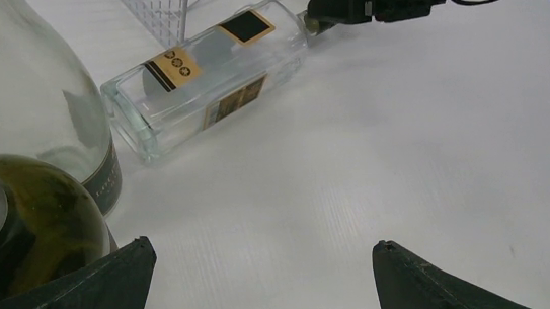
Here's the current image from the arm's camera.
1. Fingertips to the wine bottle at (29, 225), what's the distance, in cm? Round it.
8 cm
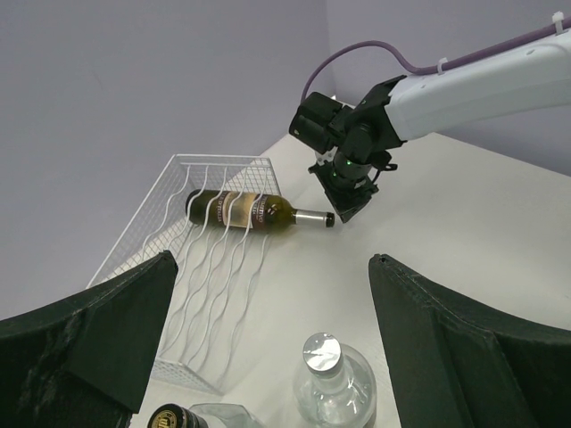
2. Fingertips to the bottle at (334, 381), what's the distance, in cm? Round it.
21 cm
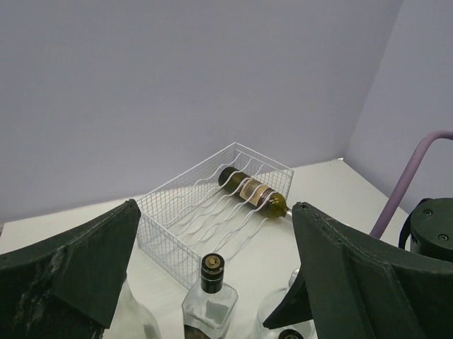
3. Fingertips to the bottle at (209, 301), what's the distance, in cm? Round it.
26 cm
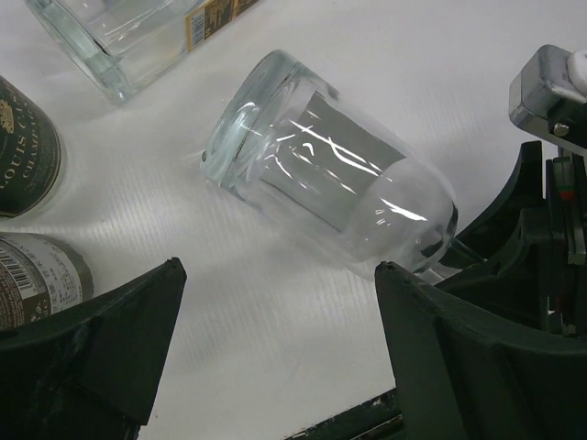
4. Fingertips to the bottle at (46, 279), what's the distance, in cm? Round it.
11 cm
